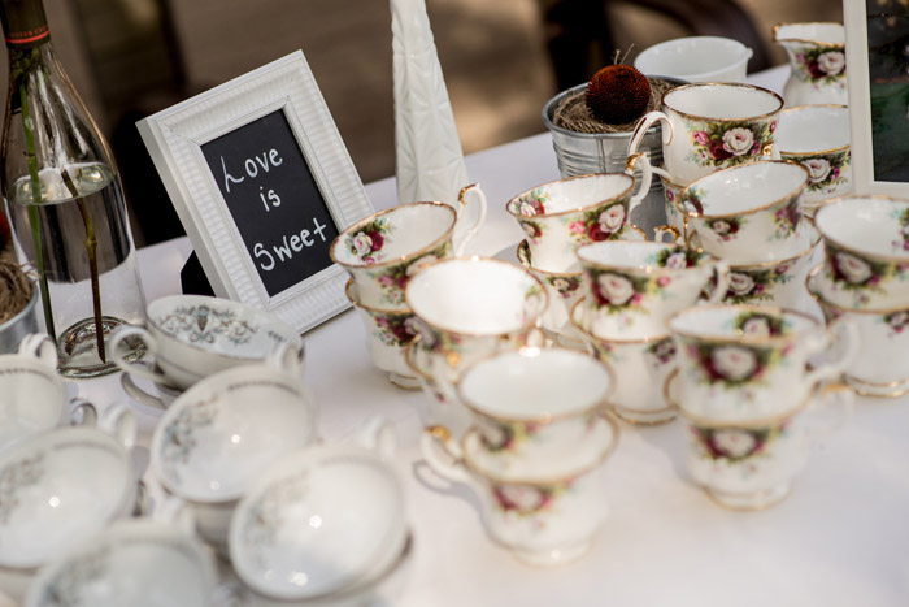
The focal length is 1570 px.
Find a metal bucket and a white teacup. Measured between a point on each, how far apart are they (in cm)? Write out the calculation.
Metal bucket: pixel (608, 157), depth ≈ 109.9 cm
White teacup: pixel (230, 438), depth ≈ 92.2 cm
Gap in the image plane ≈ 30.0 cm
Depth gap = 109.9 - 92.2 = 17.7 cm
Distance = √(gap in the image plane² + depth gap²) = √(30.0² + 17.7²) = 34.8 cm
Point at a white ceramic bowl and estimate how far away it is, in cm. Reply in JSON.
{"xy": [696, 59], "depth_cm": 132.3}
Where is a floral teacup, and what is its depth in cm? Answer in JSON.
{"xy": [533, 497], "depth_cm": 83.4}
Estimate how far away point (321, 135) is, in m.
1.12
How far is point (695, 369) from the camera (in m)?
0.86
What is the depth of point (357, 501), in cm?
84.9
